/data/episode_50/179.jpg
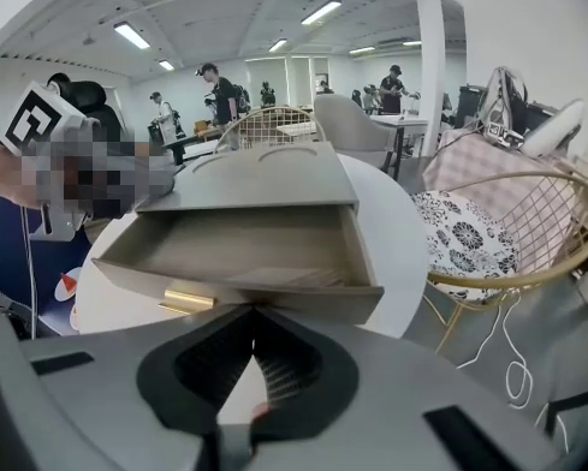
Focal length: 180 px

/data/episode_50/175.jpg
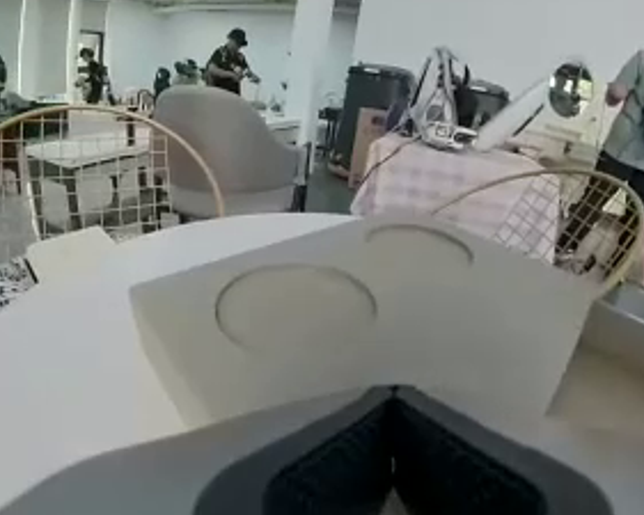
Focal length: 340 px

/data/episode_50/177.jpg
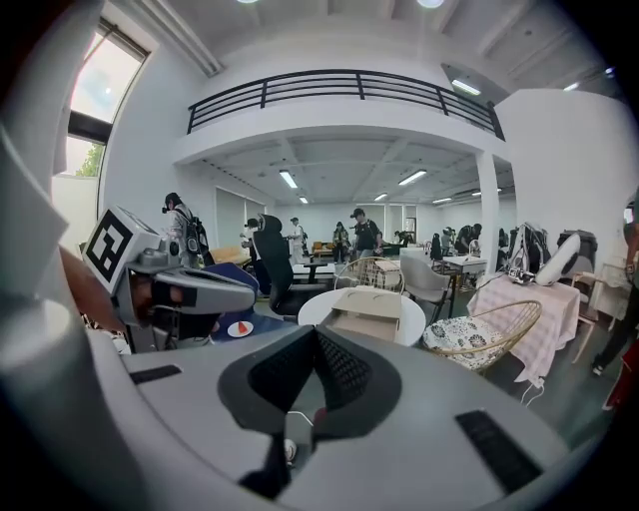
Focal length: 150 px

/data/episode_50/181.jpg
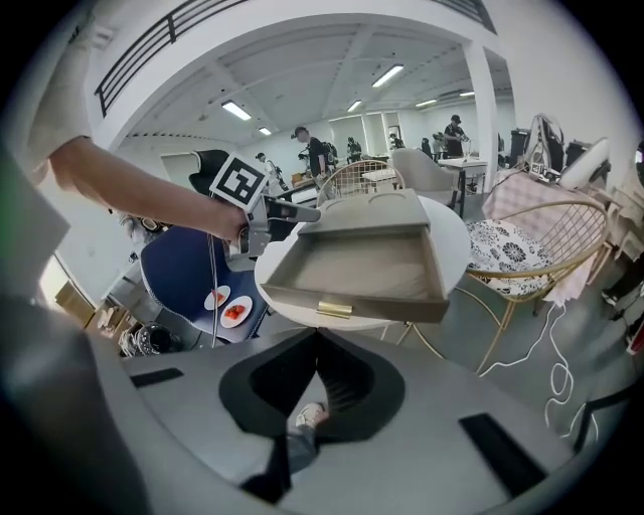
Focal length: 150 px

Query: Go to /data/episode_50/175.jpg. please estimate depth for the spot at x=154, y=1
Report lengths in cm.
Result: 494.5 cm
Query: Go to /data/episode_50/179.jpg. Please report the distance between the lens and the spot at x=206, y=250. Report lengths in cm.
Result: 16.4 cm
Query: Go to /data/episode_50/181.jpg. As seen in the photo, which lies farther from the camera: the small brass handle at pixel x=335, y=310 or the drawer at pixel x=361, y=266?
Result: the drawer
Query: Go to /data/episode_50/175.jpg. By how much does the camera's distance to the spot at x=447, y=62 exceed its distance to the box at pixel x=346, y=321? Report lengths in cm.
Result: 99.7 cm
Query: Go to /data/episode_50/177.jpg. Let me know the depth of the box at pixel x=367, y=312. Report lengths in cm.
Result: 48.6 cm
